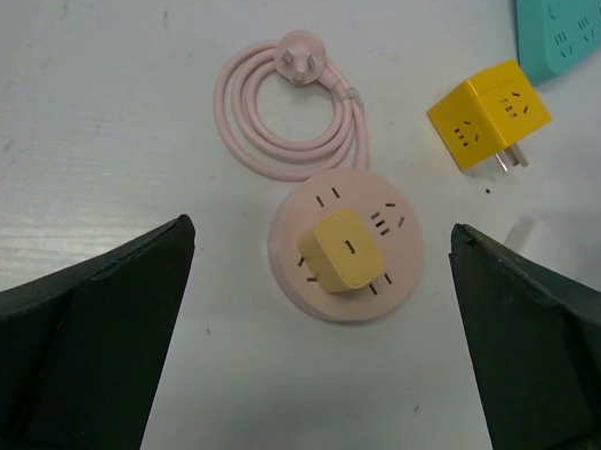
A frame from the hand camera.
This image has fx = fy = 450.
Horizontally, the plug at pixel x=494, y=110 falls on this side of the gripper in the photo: right
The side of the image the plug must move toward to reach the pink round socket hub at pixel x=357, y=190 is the left.
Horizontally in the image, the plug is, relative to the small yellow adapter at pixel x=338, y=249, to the right.
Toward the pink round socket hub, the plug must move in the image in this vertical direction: down.
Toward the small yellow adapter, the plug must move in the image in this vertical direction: down.
